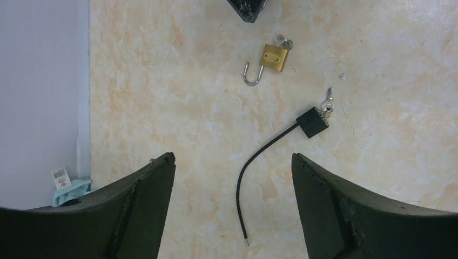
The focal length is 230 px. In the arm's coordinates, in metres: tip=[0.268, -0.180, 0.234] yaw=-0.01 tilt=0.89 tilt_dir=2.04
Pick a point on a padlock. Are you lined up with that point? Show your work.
Padlock: pixel (274, 56)
Spot straight below the gripper: (305, 129)
Offset right in the image ≈ -0.048 m
Offset up in the image ≈ 0.103 m
Image right, in the arm's axes = (cos(yaw), sin(yaw)) = (cos(-0.01), sin(-0.01)) = (1.000, -0.010)
Image up, in the arm's axes = (-sin(yaw), cos(yaw)) = (0.010, 1.000)
Move = offset right × image right + offset up × image up = -0.048 × (1.000, -0.010) + 0.103 × (0.010, 1.000) = (-0.047, 0.103) m
Target = tip + move = (0.268, -0.180) + (-0.047, 0.103) = (0.221, -0.077) m
Distance to move = √((-0.047)² + 0.103²) = 0.113 m
Lined up (within 0.02 m)? 0.113 ≥ 0.02, so no
